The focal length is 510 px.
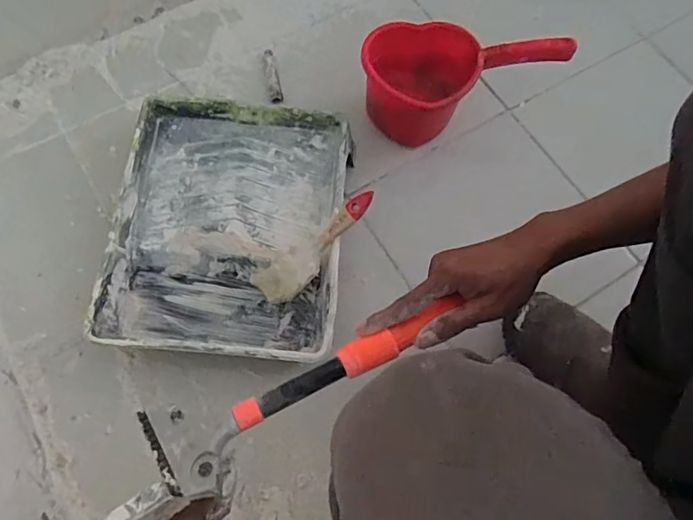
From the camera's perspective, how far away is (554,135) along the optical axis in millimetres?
829

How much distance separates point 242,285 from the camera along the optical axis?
67.0 centimetres

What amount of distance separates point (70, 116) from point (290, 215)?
1.227ft

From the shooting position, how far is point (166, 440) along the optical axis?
1.357ft

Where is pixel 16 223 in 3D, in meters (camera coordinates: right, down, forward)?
(-0.450, -0.050, 0.694)

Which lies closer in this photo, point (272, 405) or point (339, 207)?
point (272, 405)

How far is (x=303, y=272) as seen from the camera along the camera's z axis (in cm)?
63.9

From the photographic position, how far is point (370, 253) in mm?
703

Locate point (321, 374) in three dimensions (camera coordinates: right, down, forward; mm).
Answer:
(-21, 97, 435)

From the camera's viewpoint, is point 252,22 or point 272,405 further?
point 252,22

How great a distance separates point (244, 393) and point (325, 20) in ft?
2.057

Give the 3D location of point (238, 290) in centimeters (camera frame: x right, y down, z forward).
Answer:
(-14.2, 4.0, 67.0)

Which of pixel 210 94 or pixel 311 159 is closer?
pixel 311 159

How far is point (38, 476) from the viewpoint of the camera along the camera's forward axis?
564 mm

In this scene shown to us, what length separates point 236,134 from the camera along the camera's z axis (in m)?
0.709

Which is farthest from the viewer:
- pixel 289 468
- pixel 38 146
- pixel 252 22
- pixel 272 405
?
pixel 252 22

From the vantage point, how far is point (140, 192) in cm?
68.4

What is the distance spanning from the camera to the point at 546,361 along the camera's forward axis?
0.603m

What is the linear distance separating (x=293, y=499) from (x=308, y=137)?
466 millimetres

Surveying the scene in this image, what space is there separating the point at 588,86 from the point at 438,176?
307 mm

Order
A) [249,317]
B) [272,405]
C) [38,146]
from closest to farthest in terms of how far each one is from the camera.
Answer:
[272,405], [249,317], [38,146]

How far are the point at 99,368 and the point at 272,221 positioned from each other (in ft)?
0.927

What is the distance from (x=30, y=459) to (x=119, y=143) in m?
0.427
